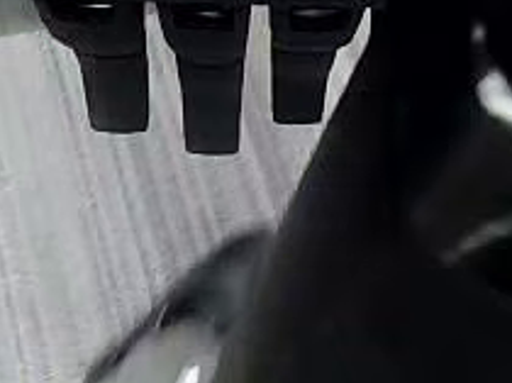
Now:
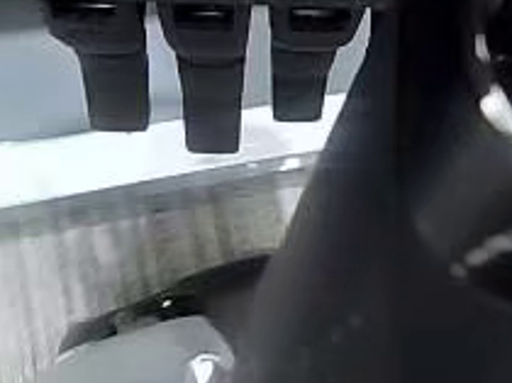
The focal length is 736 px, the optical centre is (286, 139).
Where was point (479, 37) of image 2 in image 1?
on the gripper
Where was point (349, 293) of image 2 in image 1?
on the gripper
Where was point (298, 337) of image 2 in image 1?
on the gripper
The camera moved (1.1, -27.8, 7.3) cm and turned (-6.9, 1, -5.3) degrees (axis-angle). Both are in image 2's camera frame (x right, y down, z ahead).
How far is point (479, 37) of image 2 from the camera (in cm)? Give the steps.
Match in image 1: it moves with the camera, so can't triangulate
Depth ≈ 6.5 cm
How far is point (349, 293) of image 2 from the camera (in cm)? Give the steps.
Match in image 1: it moves with the camera, so can't triangulate
Depth ≈ 7.9 cm
